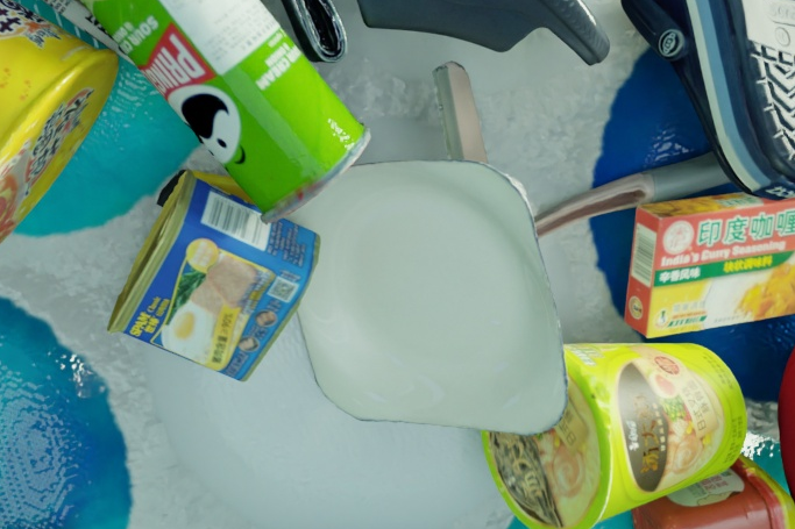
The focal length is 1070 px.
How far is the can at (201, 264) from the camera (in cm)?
58.9
